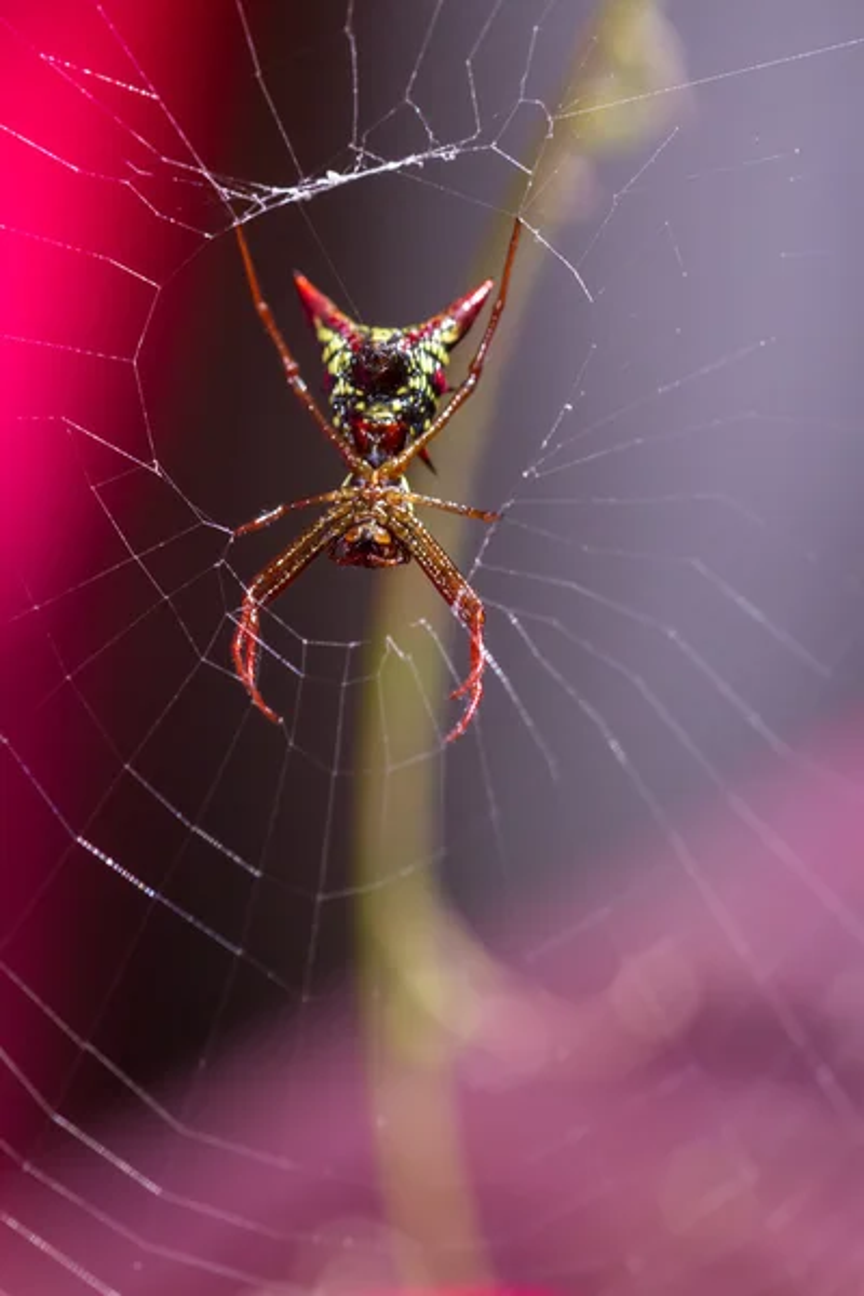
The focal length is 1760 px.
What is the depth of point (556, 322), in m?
0.08
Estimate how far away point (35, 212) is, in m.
0.07
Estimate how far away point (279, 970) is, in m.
0.08
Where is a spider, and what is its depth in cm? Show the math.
Location: (374, 459)
Edges: (279, 722), (517, 217)
Span in pixels = sqrt((517 - 279)^2 + (722 - 217)^2) = 558 px
Real span ≈ 1.8 cm
Depth = focal length * real span / span in pixels = 1760 * 1.8 / 558 = 5.7 cm
